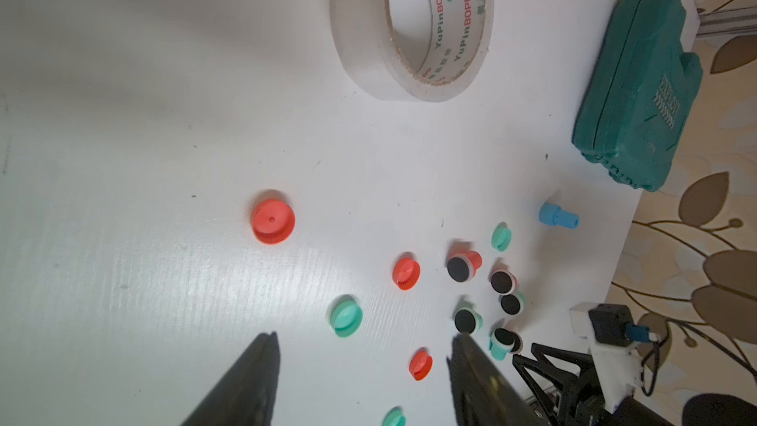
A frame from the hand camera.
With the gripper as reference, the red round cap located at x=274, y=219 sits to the left.
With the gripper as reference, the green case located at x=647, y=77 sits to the right.
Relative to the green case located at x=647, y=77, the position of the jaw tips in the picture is lower.
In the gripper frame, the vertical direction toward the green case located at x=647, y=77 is up.
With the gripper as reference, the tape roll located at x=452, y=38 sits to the right.
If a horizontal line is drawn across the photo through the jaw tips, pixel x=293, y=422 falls below it.
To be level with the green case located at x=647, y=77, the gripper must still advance 293 millimeters.
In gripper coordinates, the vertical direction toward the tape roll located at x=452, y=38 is up.
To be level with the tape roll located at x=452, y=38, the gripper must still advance 167 millimeters.
